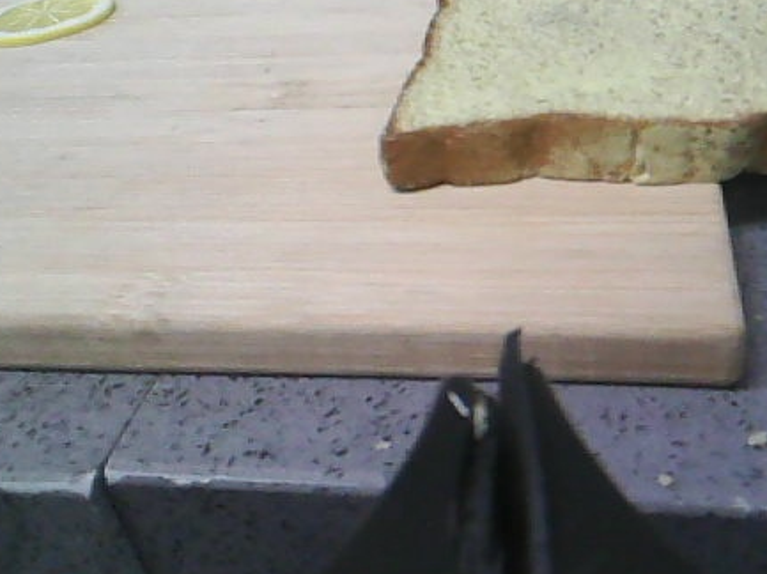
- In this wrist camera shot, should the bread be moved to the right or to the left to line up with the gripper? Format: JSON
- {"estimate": "left"}
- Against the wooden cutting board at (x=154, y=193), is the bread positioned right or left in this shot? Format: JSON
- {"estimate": "right"}
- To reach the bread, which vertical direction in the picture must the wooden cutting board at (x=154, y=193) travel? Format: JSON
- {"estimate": "up"}
